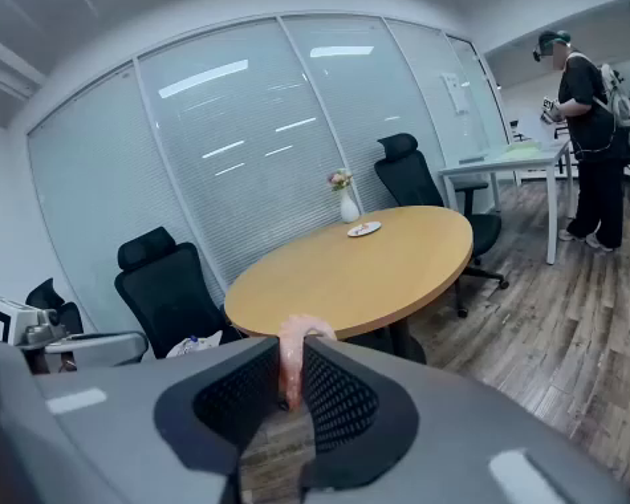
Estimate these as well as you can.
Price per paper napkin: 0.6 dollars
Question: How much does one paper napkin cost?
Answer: 0.6 dollars

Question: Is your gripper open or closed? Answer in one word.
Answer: Closed

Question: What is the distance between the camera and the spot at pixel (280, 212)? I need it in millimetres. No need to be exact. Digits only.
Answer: 1280

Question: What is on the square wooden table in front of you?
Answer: The wooden table is actually rounded, and it has a plate and a vase of flowers on it.

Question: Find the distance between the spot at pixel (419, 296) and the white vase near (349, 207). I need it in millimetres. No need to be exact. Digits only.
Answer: 823

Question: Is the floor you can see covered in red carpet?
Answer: No, it's wood-look flooring.

